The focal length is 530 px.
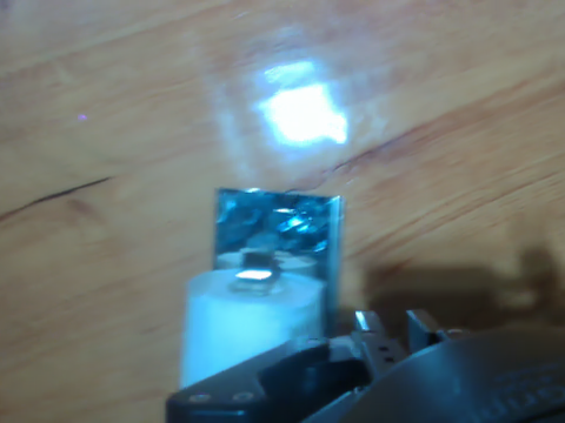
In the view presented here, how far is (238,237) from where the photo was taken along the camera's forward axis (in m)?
0.427

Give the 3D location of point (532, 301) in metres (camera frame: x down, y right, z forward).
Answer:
(0.071, 0.198, 0.415)

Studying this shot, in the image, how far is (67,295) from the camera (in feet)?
1.463

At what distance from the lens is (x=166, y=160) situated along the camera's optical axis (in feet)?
1.418

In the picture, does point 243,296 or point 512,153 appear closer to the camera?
point 243,296

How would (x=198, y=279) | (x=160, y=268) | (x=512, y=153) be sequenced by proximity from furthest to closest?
(x=160, y=268) → (x=512, y=153) → (x=198, y=279)

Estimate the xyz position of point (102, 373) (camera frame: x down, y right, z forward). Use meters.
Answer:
(0.134, -0.148, 0.449)

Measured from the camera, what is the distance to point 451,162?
16.26 inches

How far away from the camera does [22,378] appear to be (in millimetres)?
454

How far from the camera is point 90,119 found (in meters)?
0.435

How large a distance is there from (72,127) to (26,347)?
0.609 feet

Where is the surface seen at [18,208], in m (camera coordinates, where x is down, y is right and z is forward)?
(-0.002, -0.214, 0.445)

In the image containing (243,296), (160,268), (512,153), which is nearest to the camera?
(243,296)

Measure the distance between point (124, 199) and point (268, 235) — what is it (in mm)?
121

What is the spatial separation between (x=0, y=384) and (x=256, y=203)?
264mm

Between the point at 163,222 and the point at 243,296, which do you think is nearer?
the point at 243,296

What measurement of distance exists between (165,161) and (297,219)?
0.380 ft

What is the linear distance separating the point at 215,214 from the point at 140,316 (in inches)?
4.14

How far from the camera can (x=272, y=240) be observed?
42.5cm

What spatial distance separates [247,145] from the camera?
426 millimetres

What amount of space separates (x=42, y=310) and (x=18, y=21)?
0.765 ft

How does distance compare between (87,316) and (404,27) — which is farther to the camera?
(87,316)

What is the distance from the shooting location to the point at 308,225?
1.385ft
